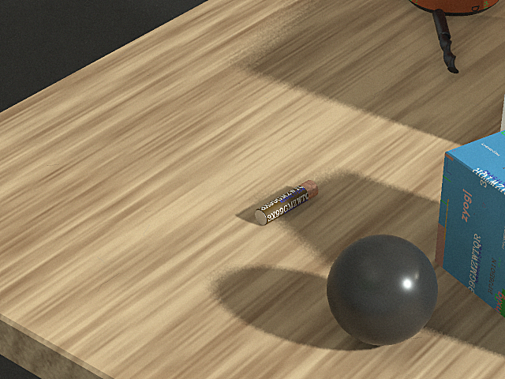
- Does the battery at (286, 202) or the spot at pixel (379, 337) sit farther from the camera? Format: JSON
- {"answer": "battery at (286, 202)"}
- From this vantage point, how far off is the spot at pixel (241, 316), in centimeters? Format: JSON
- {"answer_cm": 73.1}
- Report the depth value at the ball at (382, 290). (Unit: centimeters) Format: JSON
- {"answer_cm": 67.6}
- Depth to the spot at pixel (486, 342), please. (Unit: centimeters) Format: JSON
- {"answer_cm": 71.4}
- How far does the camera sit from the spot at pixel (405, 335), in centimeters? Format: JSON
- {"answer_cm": 69.0}
